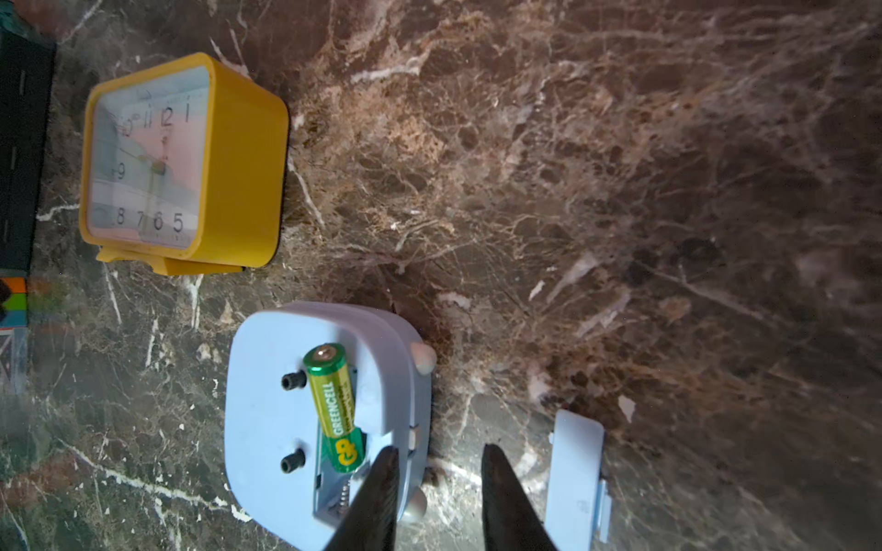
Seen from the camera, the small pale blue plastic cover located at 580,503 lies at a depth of 11 centimeters.
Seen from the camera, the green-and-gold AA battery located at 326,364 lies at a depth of 10 centimeters.
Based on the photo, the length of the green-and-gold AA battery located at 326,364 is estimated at 5 centimeters.
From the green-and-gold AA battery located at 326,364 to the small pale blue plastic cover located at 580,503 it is 10 centimeters.
